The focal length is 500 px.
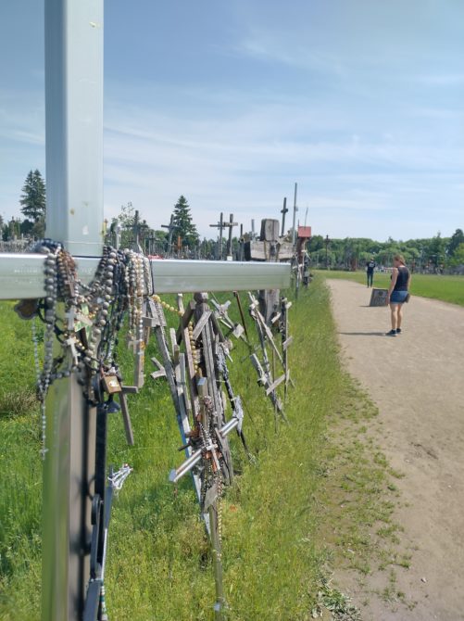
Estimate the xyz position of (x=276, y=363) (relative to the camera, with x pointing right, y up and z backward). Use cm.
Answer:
(68, -81, -771)

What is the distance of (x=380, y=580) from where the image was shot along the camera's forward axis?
373 centimetres

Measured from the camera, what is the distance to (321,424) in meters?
6.31

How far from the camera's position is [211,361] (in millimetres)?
3807

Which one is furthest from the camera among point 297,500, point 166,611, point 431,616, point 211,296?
point 211,296

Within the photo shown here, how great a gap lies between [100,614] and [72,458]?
53 cm

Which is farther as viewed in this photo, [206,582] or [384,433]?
[384,433]

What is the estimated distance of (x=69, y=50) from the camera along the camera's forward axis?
3.75 ft

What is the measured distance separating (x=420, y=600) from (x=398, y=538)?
27.6 inches

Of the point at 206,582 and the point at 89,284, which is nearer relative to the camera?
the point at 89,284

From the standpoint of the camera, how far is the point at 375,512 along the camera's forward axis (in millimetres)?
4594

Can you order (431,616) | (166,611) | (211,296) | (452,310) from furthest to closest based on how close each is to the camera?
(452,310), (211,296), (431,616), (166,611)

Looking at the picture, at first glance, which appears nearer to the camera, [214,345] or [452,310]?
[214,345]

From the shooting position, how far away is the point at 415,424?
22.5 ft

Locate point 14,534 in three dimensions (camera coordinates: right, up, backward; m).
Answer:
(-1.57, -1.62, -3.65)

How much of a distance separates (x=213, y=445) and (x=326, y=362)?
19.3 feet

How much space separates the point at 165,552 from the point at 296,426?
2431 mm

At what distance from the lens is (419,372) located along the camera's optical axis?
939 centimetres

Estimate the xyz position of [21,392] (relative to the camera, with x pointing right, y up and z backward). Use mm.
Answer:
(-3094, -1206, -7422)

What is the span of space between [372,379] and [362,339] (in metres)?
3.56

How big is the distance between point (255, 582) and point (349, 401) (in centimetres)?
490

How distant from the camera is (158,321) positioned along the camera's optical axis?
158 inches

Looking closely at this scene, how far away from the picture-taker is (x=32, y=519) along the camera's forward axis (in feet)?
12.5
